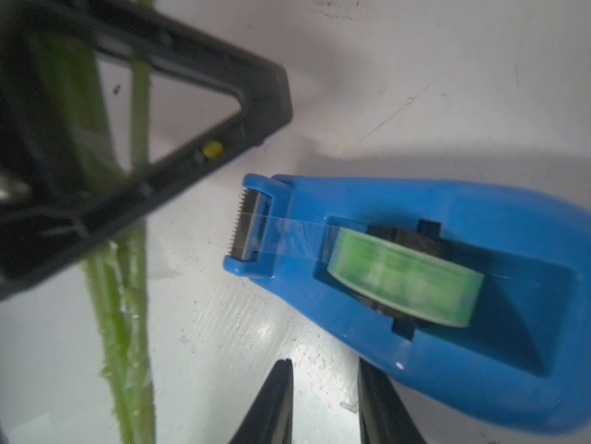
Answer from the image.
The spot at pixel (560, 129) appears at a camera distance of 9cm.
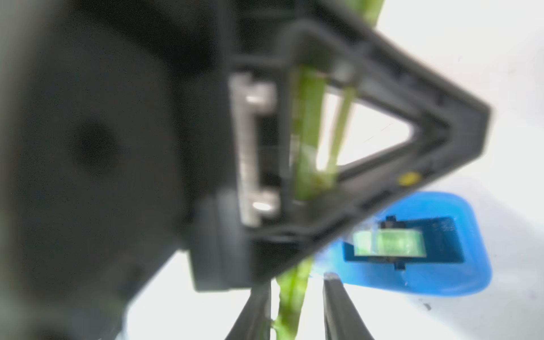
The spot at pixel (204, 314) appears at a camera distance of 21cm.
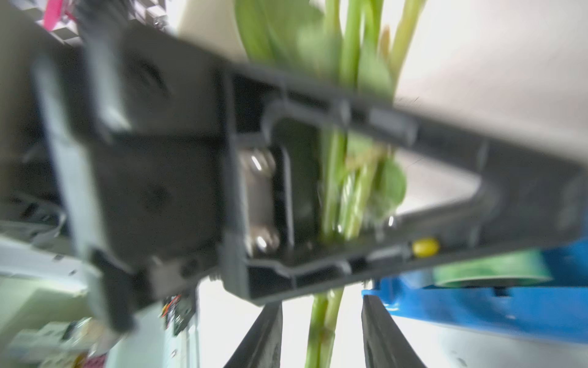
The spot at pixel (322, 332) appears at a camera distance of 8cm.
